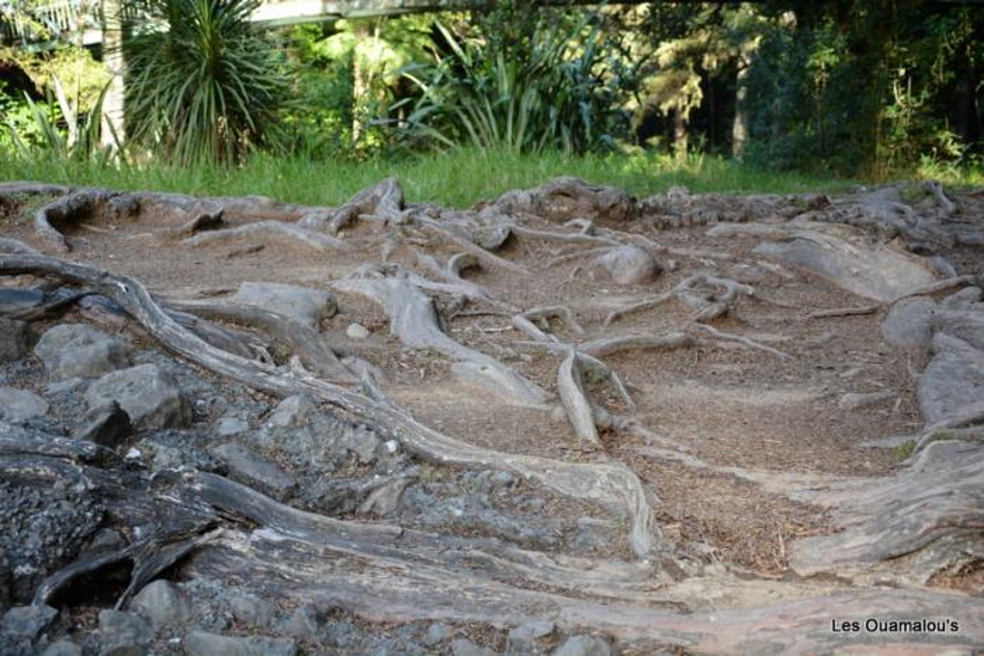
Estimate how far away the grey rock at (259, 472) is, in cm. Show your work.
Endpoints: (212, 448), (294, 492)
Physical size ≈ 30.0 cm
Size in pixels = √((294 − 212)² + (492 − 448)²) = 93 px
Focal length ≈ 1120 px
Distance from the camera = focal length × physical size / size in pixels = 1120 × 30.0 / 93 = 361.3 cm
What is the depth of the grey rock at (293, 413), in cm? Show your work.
Endpoints: (273, 427), (305, 395)
Physical size ≈ 16.3 cm
Size in pixels = √((305 − 273)² + (427 − 395)²) = 45 px
Distance from the camera = focal length × physical size / size in pixels = 1120 × 16.3 / 45 = 405.7 cm
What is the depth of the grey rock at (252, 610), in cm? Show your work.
Endpoints: (229, 598), (273, 617)
Physical size ≈ 13.0 cm
Size in pixels = √((273 − 229)² + (617 − 598)²) = 48 px
Distance from the camera = focal length × physical size / size in pixels = 1120 × 13.0 / 48 = 303.3 cm
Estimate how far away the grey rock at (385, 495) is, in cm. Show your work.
Endpoints: (358, 511), (411, 480)
Physical size ≈ 20.0 cm
Size in pixels = √((411 − 358)² + (511 − 480)²) = 61 px
Distance from the camera = focal length × physical size / size in pixels = 1120 × 20.0 / 61 = 367.2 cm
